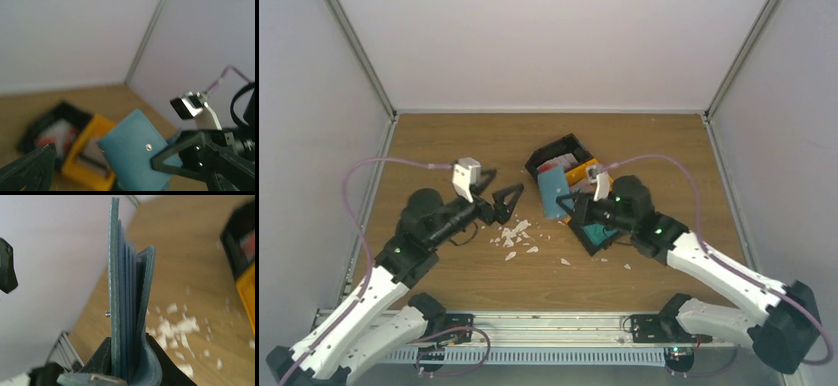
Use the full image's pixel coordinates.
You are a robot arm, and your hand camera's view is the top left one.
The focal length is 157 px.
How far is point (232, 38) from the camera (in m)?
0.61
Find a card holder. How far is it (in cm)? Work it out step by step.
Location: (135, 155)
Endpoints: (115, 173), (164, 140)
Span in the image = √((164 − 115)² + (173 − 140)²) = 59 px
Actual span ≈ 8.2 cm
Distance from the camera = focal length × actual span / span in the image = 157 × 8.2 / 59 = 21.8 cm
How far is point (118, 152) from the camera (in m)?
0.21
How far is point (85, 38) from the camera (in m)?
0.64
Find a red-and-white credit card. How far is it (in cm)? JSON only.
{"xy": [55, 137], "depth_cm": 44.6}
